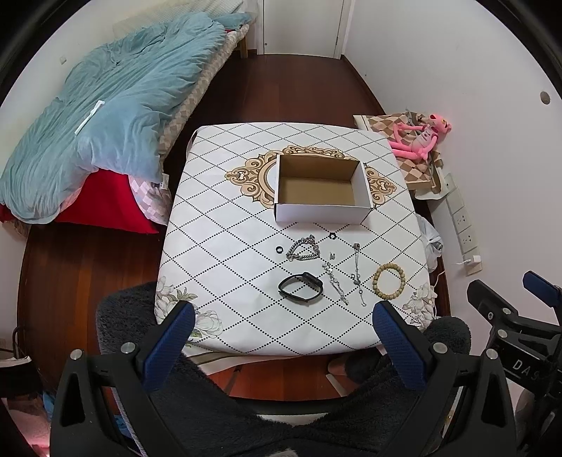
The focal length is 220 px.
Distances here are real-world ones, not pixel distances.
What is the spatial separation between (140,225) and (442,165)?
1273 mm

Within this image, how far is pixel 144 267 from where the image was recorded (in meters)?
0.850

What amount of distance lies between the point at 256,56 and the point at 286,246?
7.963 ft

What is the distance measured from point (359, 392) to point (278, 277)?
270 millimetres

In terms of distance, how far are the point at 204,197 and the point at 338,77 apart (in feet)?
6.304

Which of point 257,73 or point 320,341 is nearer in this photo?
point 320,341

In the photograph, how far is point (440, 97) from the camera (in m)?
0.640

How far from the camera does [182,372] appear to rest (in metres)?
0.278

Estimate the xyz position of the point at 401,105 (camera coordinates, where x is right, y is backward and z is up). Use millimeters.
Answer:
(729, -989, 822)

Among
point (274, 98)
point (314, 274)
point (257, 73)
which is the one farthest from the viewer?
point (257, 73)

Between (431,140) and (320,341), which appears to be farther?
(431,140)

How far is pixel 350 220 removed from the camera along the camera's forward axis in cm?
42.1

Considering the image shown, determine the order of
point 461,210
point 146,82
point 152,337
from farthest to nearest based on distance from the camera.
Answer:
point 461,210
point 146,82
point 152,337

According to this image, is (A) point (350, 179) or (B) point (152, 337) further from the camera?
(A) point (350, 179)

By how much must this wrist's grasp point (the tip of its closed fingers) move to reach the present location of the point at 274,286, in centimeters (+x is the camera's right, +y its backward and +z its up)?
(-1.4, -25.2, -5.1)

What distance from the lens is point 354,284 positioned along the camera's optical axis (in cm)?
38.8

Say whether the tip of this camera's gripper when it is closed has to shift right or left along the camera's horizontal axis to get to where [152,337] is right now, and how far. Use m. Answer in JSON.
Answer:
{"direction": "left", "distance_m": 0.055}

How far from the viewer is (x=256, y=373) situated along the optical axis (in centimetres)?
68.8

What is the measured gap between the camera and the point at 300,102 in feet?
4.333

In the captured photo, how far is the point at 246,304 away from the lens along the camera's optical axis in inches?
14.49

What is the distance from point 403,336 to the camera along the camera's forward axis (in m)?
0.076

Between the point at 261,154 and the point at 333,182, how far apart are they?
190 mm

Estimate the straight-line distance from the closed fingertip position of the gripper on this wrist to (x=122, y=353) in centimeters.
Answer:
9.6

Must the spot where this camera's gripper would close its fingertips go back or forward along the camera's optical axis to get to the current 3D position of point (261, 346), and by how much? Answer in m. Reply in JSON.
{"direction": "forward", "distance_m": 0.207}

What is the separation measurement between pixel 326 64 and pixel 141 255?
2391 millimetres

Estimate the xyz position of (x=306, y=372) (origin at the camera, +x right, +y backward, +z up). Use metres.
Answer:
(0.088, -0.697, -0.501)

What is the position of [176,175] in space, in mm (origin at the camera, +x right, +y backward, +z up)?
(-555, -997, 334)
